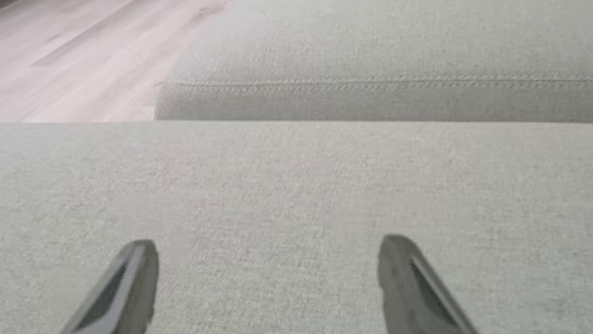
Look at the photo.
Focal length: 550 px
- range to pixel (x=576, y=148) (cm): 32.9
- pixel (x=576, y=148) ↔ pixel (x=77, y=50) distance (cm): 188.0
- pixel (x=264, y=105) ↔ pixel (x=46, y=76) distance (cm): 139.2
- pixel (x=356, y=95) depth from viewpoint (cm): 55.6
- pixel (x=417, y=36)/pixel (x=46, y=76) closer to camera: pixel (x=417, y=36)
